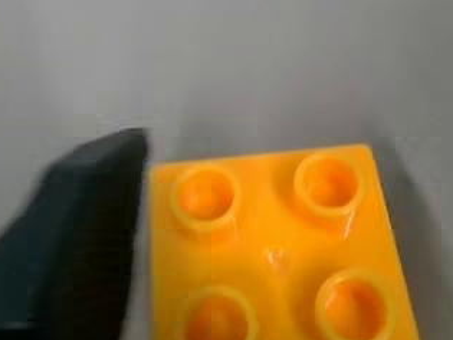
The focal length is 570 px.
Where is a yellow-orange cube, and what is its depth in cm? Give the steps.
Location: (284, 316)
Edge pixels: (153, 300), (403, 275)
Size in pixels = √((403 - 153)² + (300 - 275)²) = 251 px
Physical size ≈ 3.7 cm
Distance from the camera = focal length · physical size / size in pixels = 570 · 3.7 / 251 = 8.4 cm
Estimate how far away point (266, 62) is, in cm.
14.0
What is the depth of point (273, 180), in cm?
9.2
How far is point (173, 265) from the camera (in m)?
0.084
